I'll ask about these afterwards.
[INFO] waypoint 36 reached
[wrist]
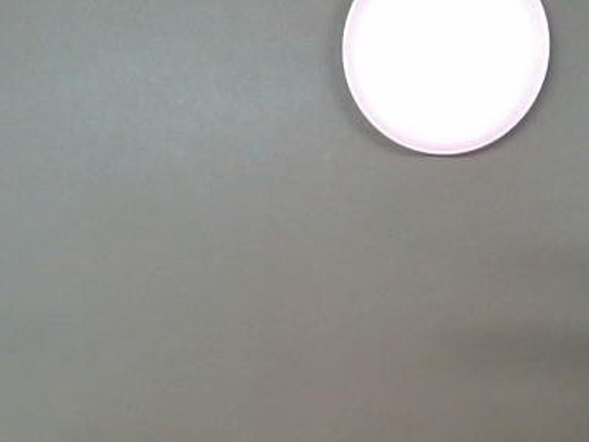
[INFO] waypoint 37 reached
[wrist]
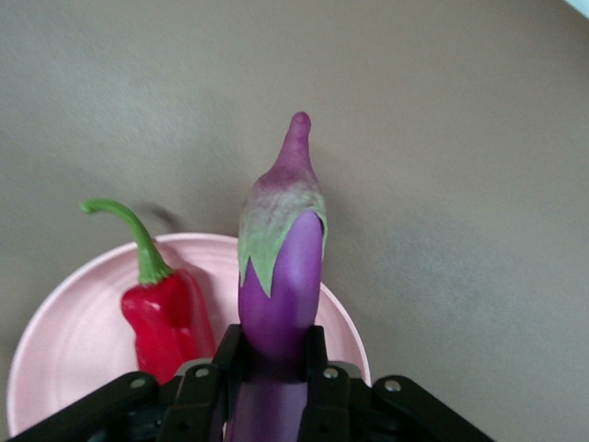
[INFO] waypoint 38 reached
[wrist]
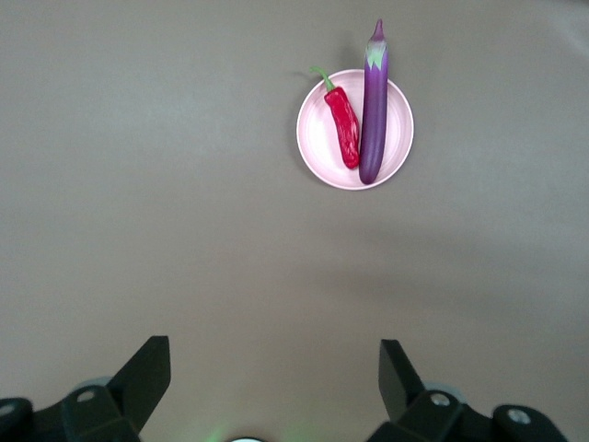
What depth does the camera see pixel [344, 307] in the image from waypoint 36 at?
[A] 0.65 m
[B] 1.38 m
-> A
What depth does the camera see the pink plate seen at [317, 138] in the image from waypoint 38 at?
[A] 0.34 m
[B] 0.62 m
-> B
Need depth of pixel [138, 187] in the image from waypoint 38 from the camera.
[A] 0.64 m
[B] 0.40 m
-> A
